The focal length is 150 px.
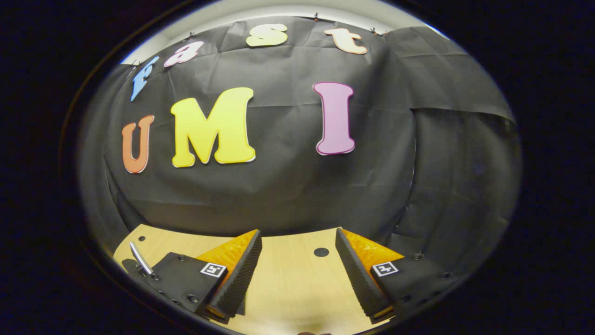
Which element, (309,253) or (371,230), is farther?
(371,230)

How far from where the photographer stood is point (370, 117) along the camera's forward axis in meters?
0.541

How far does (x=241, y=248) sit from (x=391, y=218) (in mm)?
870

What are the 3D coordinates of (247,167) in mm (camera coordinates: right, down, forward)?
(-184, -15, 510)

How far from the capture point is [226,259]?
77mm

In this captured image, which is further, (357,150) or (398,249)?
(398,249)

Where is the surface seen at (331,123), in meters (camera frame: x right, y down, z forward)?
(0.122, -0.199, 0.512)

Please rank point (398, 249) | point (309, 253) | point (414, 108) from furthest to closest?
point (398, 249) → point (414, 108) → point (309, 253)

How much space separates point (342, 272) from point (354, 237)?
36.8 centimetres

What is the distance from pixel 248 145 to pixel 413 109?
82.7 cm

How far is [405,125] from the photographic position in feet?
1.838

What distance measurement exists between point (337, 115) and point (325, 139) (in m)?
0.117

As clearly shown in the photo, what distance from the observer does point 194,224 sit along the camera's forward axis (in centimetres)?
51.2

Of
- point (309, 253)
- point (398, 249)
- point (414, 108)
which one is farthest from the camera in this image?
point (398, 249)

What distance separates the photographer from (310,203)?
0.588 metres

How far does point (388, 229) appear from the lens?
0.733m

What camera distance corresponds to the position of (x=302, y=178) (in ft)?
1.807

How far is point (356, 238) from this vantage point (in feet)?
0.363

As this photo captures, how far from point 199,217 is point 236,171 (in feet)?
0.974

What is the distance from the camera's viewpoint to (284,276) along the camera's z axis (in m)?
0.343

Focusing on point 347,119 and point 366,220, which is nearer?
point 347,119

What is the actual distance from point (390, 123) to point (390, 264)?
691 millimetres

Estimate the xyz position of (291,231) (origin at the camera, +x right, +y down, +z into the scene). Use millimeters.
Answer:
(-30, 298, 607)
